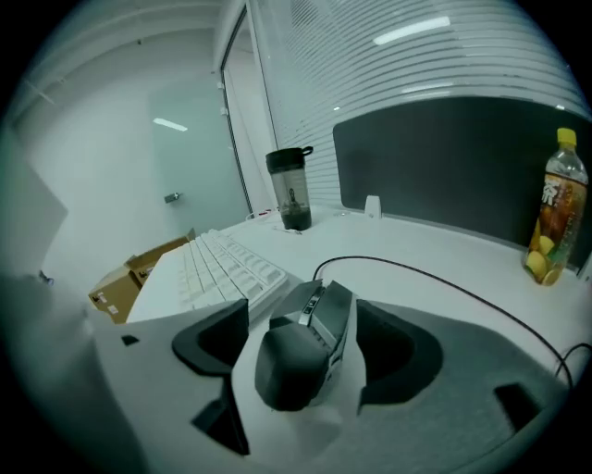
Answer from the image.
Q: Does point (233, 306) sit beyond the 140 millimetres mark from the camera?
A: no
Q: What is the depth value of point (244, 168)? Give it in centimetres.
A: about 147.7 centimetres
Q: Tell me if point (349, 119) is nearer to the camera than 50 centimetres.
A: yes
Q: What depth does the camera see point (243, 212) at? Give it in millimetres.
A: about 1580 millimetres
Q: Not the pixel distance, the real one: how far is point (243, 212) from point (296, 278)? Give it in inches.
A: about 61.1 inches
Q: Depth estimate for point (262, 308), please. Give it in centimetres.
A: about 14.1 centimetres
